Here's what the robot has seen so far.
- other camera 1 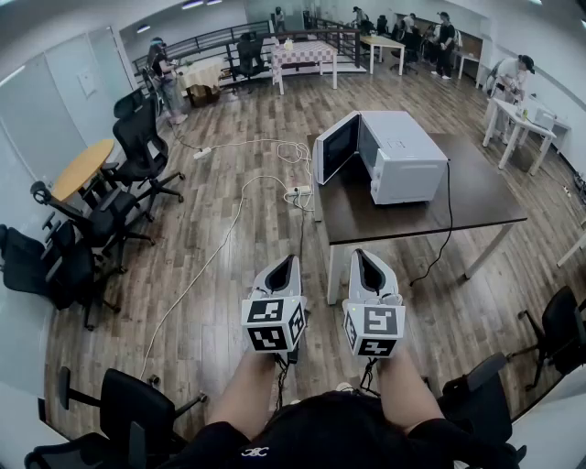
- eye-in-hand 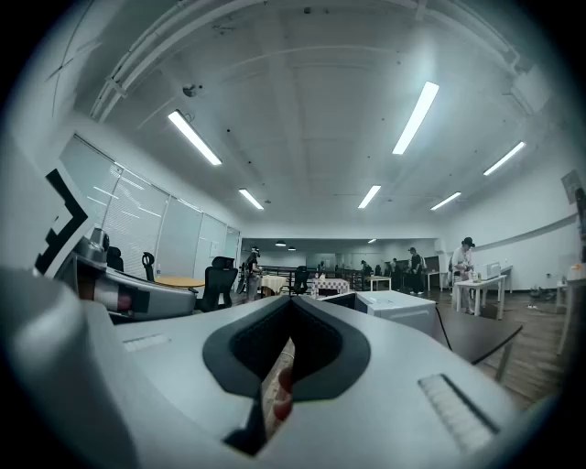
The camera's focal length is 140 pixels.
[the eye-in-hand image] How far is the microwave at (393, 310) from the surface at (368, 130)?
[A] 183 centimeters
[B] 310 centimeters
[B]

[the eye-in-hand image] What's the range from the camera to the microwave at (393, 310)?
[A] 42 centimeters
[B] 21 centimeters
[A]

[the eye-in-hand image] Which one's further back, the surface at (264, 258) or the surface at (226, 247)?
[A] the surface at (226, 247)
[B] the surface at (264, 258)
[B]

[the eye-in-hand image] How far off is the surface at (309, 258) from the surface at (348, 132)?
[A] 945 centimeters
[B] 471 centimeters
[B]

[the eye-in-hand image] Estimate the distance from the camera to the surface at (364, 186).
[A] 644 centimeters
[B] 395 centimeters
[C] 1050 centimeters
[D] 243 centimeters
[B]

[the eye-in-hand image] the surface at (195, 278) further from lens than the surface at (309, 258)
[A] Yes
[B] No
[B]

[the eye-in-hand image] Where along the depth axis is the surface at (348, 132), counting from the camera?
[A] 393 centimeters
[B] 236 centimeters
[B]

